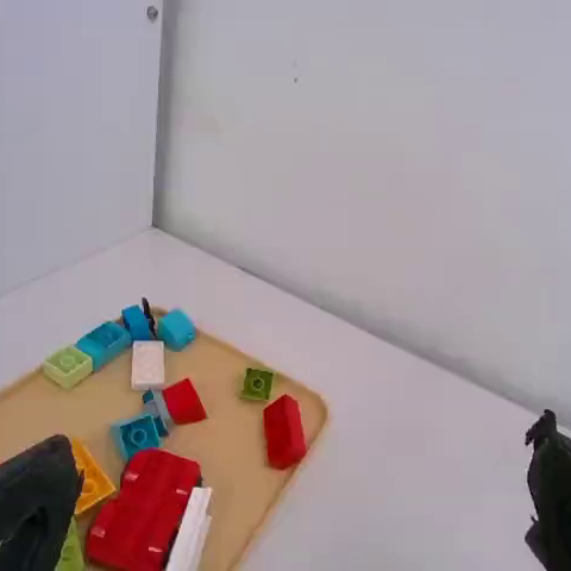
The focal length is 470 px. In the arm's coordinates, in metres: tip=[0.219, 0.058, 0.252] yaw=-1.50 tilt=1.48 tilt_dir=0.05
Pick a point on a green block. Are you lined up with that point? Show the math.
Green block: pixel (256, 382)
Going straight down, the gripper lands: below the image
Offset right in the image ≈ 0.014 m
Offset up in the image ≈ 0.310 m
Image right, in the arm's axes = (cos(yaw), sin(yaw)) = (cos(-1.50), sin(-1.50)) = (0.071, -0.997)
Image up, in the arm's axes = (-sin(yaw), cos(yaw)) = (0.997, 0.071)
Move = offset right × image right + offset up × image up = 0.014 × (0.071, -0.997) + 0.310 × (0.997, 0.071) = (0.310, 0.008) m
Goal = tip + move = (0.219, 0.058) + (0.310, 0.008) = (0.529, 0.066) m
Distance to move = √(0.310² + 0.008²) = 0.310 m
Lined up (within 0.02 m)? 0.310 ≥ 0.02, so no
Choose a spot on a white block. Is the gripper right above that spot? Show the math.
White block: pixel (149, 365)
Going straight down, the gripper lands: below the image
Offset right in the image ≈ -0.100 m
Offset up in the image ≈ 0.311 m
Image right, in the arm's axes = (cos(yaw), sin(yaw)) = (cos(-1.50), sin(-1.50)) = (0.071, -0.997)
Image up, in the arm's axes = (-sin(yaw), cos(yaw)) = (0.997, 0.071)
Move = offset right × image right + offset up × image up = -0.100 × (0.071, -0.997) + 0.311 × (0.997, 0.071) = (0.303, 0.122) m
Goal = tip + move = (0.219, 0.058) + (0.303, 0.122) = (0.522, 0.180) m
Distance to move = √(0.303² + 0.122²) = 0.327 m
Lined up (within 0.02 m)? 0.327 ≥ 0.02, so no
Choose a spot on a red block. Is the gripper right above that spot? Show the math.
Red block: pixel (284, 433)
Going straight down, the gripper lands: below the image
Offset right in the image ≈ 0.045 m
Offset up in the image ≈ 0.238 m
Image right, in the arm's axes = (cos(yaw), sin(yaw)) = (cos(-1.50), sin(-1.50)) = (0.071, -0.997)
Image up, in the arm's axes = (-sin(yaw), cos(yaw)) = (0.997, 0.071)
Move = offset right × image right + offset up × image up = 0.045 × (0.071, -0.997) + 0.238 × (0.997, 0.071) = (0.240, -0.028) m
Goal = tip + move = (0.219, 0.058) + (0.240, -0.028) = (0.459, 0.030) m
Distance to move = √(0.240² + (-0.028)²) = 0.242 m
Lined up (within 0.02 m)? 0.242 ≥ 0.02, so no
